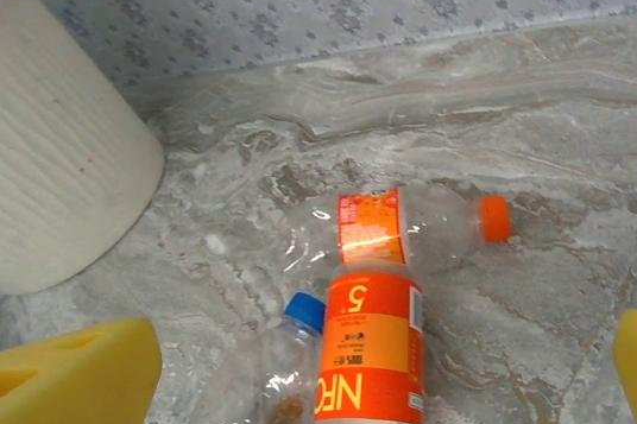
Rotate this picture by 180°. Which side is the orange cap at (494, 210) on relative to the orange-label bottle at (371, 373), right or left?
left
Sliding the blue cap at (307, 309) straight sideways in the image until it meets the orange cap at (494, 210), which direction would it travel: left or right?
right
